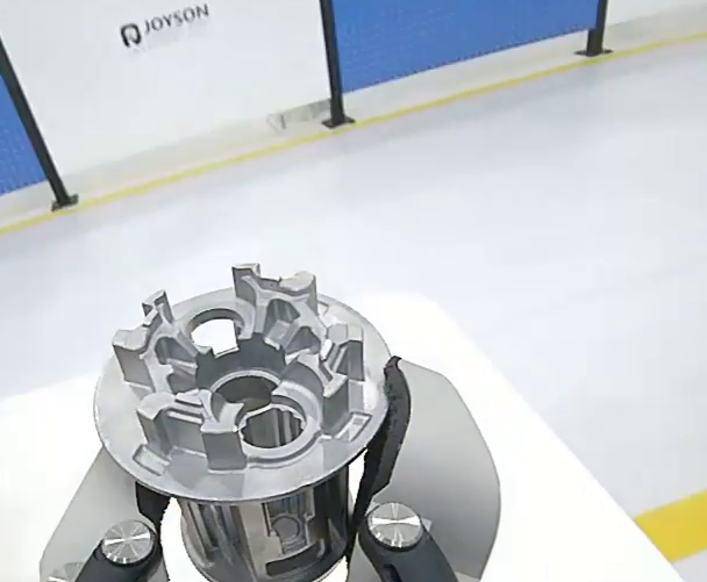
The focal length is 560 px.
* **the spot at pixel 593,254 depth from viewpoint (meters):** 1.691
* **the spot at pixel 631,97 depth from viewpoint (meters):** 2.669
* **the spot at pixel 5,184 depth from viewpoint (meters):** 2.491
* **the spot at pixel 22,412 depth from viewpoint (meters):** 0.403
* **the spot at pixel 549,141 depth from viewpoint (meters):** 2.404
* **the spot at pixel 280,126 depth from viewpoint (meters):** 2.882
